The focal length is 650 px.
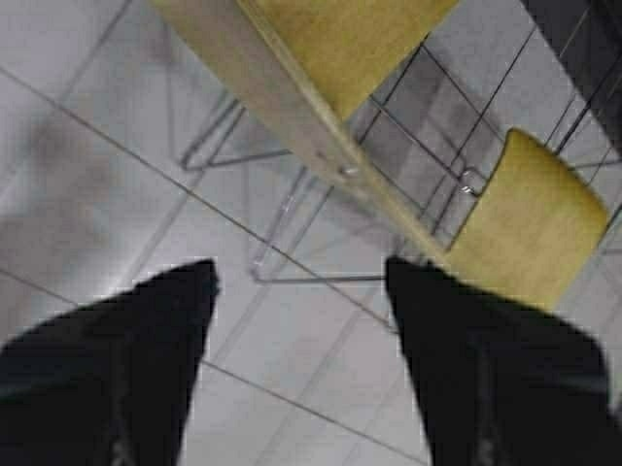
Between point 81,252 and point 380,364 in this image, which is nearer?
point 81,252

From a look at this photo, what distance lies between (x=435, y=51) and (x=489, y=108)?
23.5 cm

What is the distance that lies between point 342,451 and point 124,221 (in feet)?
2.952

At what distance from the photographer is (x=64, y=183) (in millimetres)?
1097

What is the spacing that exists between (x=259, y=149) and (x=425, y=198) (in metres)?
0.484

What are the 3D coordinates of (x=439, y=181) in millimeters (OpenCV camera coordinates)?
(312, -171, 1592)

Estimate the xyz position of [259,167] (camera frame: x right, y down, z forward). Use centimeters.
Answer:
(-10.4, -16.7, 130.3)

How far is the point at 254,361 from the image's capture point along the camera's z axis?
145.2 centimetres

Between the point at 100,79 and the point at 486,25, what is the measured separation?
2.955ft

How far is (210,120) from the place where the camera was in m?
1.211

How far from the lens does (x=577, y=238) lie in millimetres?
1256

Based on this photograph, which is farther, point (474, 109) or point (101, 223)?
point (474, 109)

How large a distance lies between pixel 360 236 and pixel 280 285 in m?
0.226

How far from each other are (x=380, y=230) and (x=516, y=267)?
412mm

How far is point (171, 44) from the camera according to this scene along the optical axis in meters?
1.128

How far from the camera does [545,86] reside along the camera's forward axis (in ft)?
5.588

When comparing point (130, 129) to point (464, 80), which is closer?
point (130, 129)

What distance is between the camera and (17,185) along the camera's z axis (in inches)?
41.64

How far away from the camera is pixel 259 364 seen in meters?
1.462

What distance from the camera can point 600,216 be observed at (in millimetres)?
1267

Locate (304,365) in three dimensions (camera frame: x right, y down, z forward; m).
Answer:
(-0.017, 0.272, 1.541)
